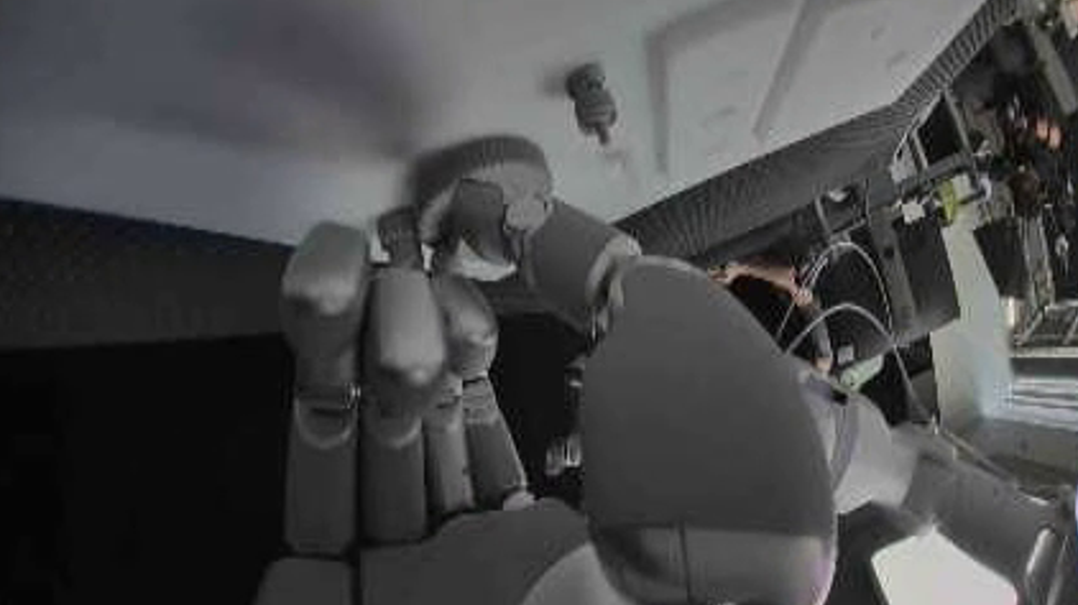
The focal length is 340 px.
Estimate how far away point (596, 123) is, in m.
0.103
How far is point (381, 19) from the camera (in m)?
0.065
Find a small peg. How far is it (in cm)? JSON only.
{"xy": [593, 95], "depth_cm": 10.1}
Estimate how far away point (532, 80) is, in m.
0.102
